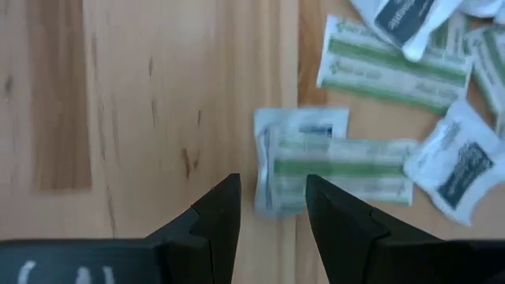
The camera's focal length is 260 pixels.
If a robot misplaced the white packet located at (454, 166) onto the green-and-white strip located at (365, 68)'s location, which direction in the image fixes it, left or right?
right

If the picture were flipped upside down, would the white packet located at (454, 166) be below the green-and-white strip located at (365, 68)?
no

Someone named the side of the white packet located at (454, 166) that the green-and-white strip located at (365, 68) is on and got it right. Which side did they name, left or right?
left

